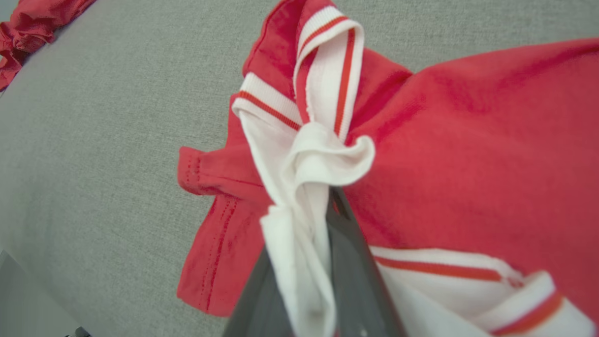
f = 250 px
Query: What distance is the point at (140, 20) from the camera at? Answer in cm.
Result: 28.3
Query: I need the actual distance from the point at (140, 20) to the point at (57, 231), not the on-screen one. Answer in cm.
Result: 23.9
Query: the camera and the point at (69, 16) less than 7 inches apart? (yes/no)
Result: No
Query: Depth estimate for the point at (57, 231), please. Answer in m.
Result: 0.234
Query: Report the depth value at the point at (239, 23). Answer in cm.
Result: 22.0
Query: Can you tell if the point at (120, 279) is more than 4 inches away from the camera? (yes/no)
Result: Yes
